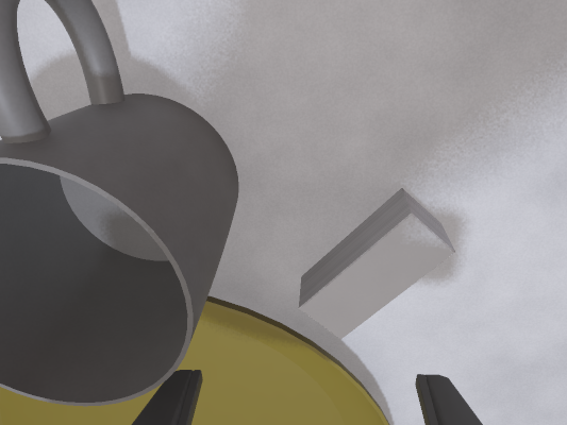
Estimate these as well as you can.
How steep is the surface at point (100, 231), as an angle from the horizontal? 1 deg
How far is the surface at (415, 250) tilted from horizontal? 0 deg
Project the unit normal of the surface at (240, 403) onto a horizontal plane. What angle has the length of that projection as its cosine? 90 deg
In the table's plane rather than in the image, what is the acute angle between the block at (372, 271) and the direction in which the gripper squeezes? 48 deg
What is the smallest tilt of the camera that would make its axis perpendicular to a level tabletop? 29 deg
